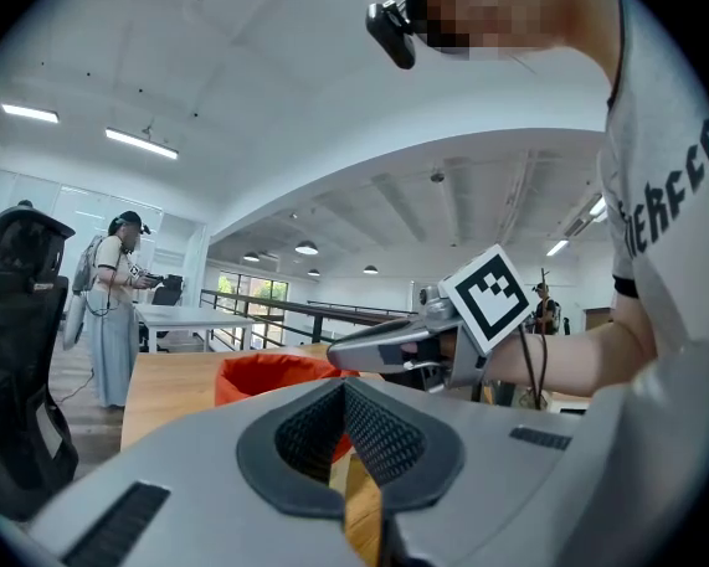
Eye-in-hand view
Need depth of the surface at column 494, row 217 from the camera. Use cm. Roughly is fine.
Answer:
389 cm.
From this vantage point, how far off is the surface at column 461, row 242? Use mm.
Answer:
5179 mm.
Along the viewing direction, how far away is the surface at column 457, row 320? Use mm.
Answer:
134 mm.
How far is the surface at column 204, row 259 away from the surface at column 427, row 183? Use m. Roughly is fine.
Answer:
4.67 m.
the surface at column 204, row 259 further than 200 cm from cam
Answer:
Yes.
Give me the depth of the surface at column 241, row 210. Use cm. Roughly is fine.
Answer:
250 cm.
